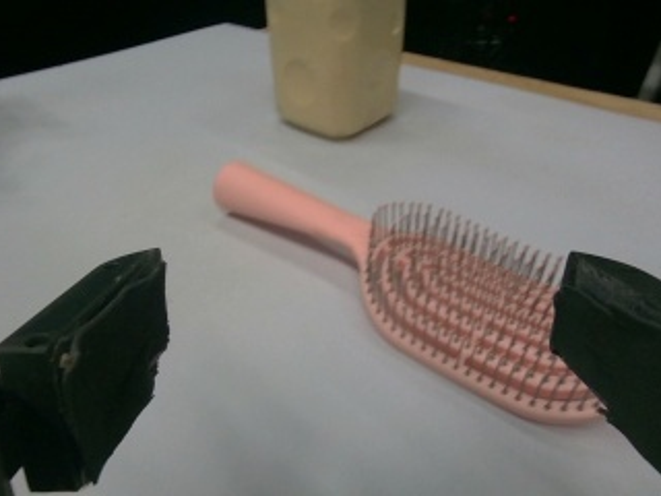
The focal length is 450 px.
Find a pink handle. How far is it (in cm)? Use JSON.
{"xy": [255, 195], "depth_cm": 24.8}
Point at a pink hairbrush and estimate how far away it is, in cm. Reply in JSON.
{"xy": [457, 284], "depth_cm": 19.5}
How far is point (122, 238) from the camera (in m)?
0.260
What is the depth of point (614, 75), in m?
1.505
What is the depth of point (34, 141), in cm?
36.7
